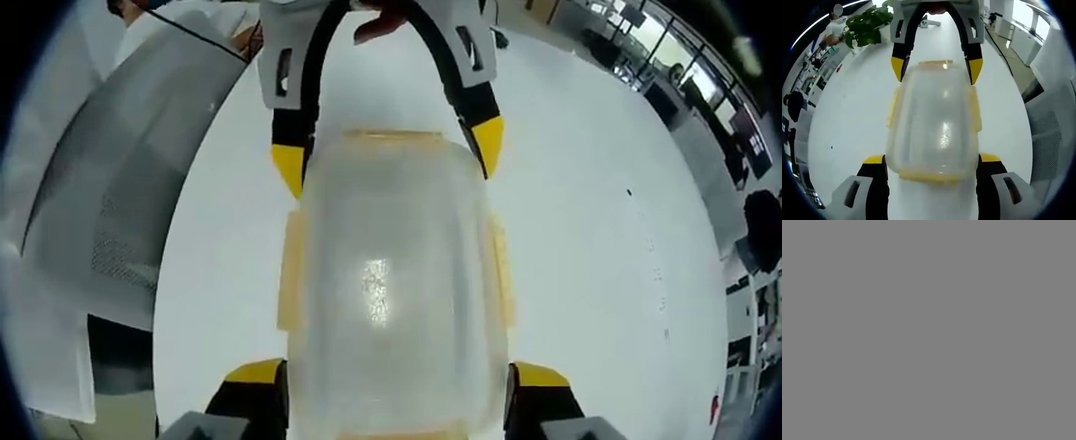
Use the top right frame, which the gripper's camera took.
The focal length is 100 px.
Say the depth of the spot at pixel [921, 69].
19.5 cm
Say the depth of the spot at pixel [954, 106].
15.9 cm
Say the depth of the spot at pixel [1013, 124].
15.8 cm
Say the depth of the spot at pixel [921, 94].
17.3 cm
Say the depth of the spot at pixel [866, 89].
25.9 cm
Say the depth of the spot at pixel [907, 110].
16.2 cm
